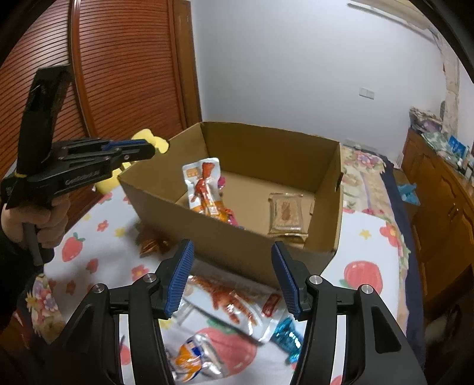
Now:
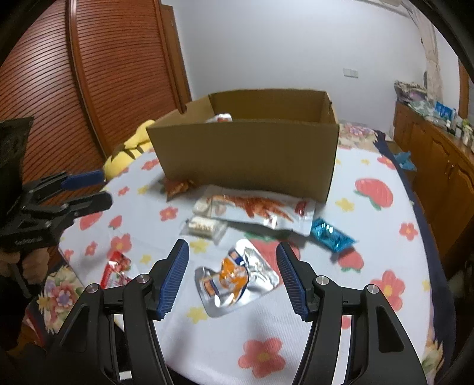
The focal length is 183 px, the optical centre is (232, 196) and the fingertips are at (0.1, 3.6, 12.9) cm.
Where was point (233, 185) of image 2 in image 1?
[205, 257]
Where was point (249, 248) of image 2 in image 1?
[206, 342]
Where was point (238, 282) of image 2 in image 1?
[192, 368]
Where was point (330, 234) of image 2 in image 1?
[290, 342]
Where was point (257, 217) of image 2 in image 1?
[221, 310]
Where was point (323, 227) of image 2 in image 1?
[285, 334]
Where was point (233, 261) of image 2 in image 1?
[190, 350]
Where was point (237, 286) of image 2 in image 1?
[190, 371]
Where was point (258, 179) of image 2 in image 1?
[231, 264]
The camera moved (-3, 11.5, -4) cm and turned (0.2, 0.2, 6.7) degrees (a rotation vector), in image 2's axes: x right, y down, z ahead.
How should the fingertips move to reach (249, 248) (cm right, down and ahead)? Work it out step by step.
In image 1: (206, 342)
Lens distortion: too large to triangulate
Depth by eye ~ 20.3 cm
Right of the camera ~ 2.0 cm
Down from the camera ~ 6.0 cm
Offset = (right, down, depth) - fingertips = (2.0, 6.0, 20.3) - (0.1, 3.6, 12.9) = (1.9, 2.4, 7.4) cm
Between the fingers? no
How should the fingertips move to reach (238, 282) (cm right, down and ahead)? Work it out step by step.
In image 1: (192, 368)
Lens distortion: too large to triangulate
Depth by eye ~ 17.6 cm
Right of the camera ~ 0.7 cm
Down from the camera ~ 9.0 cm
Offset = (right, down, depth) - fingertips = (0.7, 9.0, 17.6) - (0.1, 3.6, 12.9) = (0.6, 5.4, 4.7) cm
Between the fingers? no
